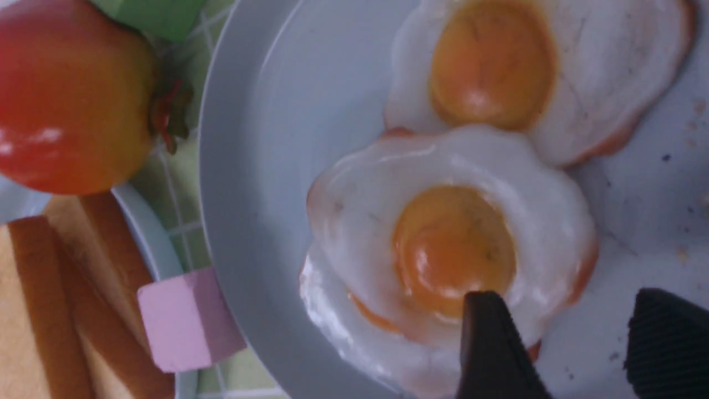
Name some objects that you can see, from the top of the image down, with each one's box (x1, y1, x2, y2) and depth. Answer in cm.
- gray plate: [200, 0, 709, 399]; 19.8 cm
- fried egg: [384, 0, 695, 166]; 14.4 cm
- fried egg: [300, 125, 598, 399]; 16.0 cm
- light blue plate: [0, 176, 198, 399]; 29.8 cm
- bread slice: [44, 193, 152, 353]; 25.1 cm
- bread slice: [0, 217, 94, 399]; 21.4 cm
- bread slice: [55, 236, 174, 399]; 22.4 cm
- pink cube: [138, 268, 246, 372]; 19.6 cm

